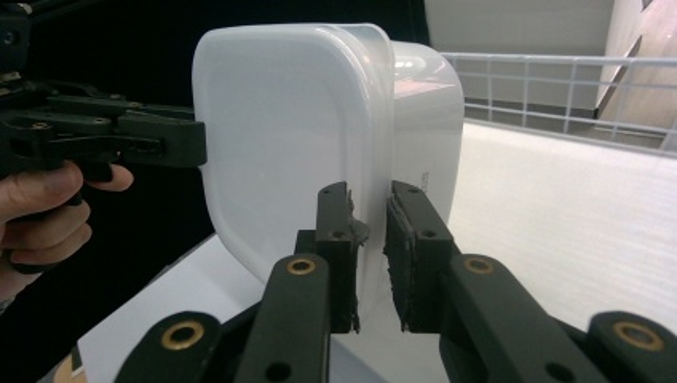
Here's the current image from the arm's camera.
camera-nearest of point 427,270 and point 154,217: point 427,270
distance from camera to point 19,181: 15.4cm
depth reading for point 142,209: 105.6cm
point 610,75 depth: 141.2cm
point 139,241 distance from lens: 108.7cm
